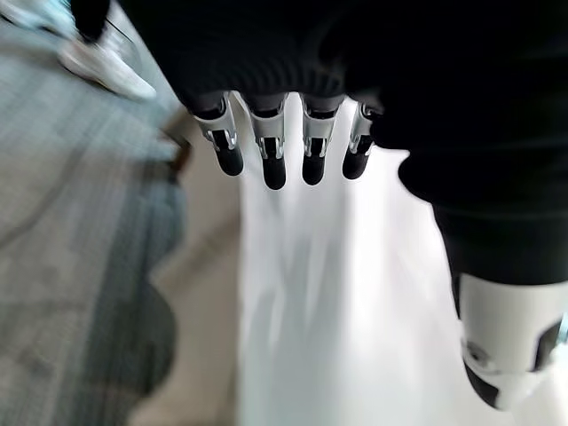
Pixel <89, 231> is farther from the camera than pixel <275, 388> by 44.5 cm.
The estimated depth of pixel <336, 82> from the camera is 6.6 cm.
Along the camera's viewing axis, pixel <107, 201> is 69.0 cm out.
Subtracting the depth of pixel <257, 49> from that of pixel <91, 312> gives 49.6 cm.
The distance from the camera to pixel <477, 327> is 7.3 cm.
